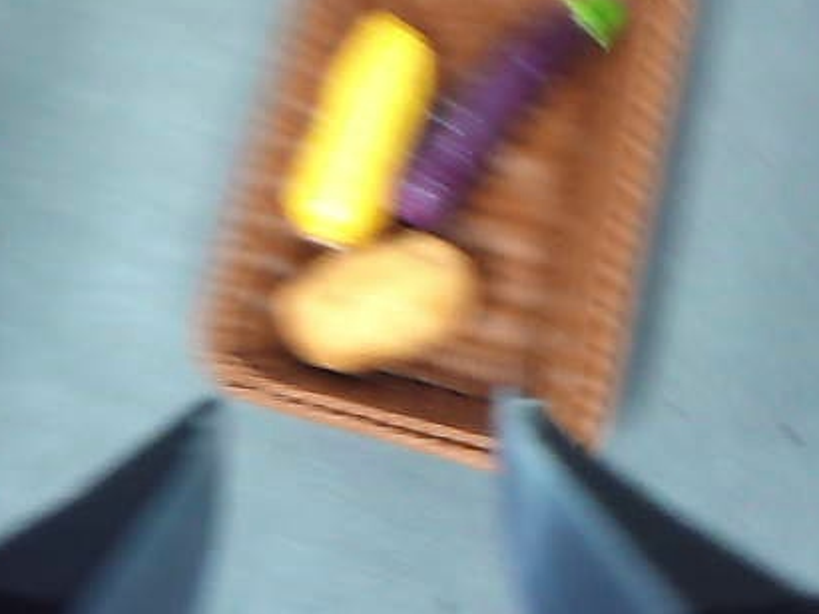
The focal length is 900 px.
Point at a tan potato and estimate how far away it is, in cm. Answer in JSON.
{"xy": [367, 307], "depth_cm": 42.3}
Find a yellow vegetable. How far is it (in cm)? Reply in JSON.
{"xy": [381, 78], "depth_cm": 47.5}
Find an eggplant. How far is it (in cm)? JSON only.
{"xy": [584, 18], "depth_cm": 48.1}
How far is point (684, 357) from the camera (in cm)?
45.7
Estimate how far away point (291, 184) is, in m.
0.47
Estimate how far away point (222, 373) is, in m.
0.42
